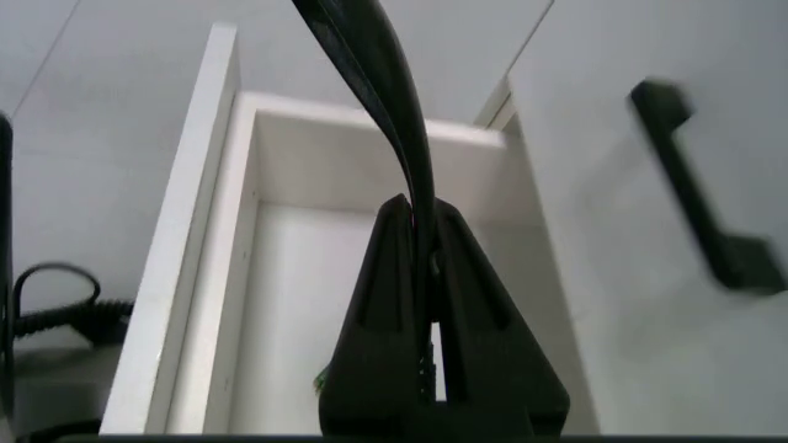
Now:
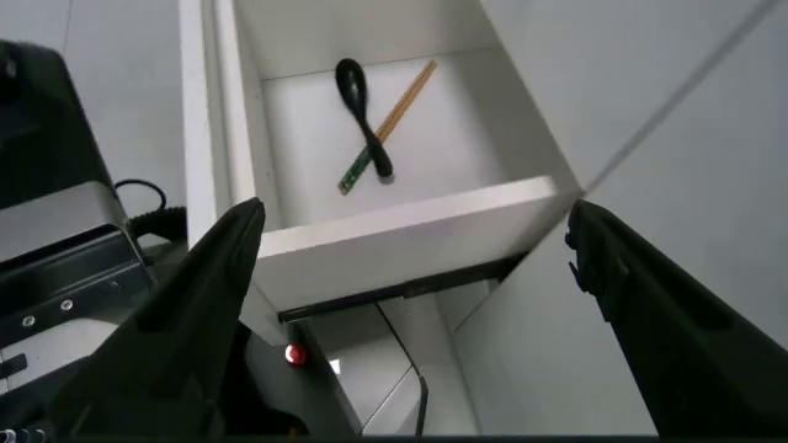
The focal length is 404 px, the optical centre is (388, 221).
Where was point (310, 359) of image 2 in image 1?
out of view
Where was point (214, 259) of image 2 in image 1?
on the gripper
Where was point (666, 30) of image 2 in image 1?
out of view
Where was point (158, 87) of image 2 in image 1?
[148, 112]
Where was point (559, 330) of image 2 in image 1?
out of view
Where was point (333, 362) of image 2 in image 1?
out of view
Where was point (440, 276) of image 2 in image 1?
out of view
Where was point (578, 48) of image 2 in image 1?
out of view
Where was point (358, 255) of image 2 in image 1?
out of view
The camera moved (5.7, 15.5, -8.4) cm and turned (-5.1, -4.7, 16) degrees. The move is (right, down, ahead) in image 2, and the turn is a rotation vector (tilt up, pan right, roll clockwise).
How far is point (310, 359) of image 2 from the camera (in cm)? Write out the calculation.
Match in image 1: out of view, so can't triangulate
Estimated depth ≈ 49.0 cm
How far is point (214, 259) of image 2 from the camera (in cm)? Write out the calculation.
Match in image 1: it moves with the camera, so can't triangulate
Estimated depth ≈ 9.3 cm
